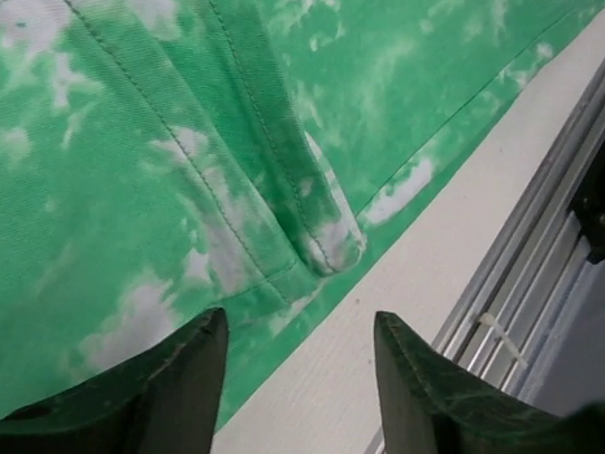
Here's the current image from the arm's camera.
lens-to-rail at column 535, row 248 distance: 38 cm
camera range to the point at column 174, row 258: 19 cm
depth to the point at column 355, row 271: 27 cm
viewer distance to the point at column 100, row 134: 17 cm
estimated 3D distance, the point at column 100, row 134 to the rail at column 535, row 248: 33 cm
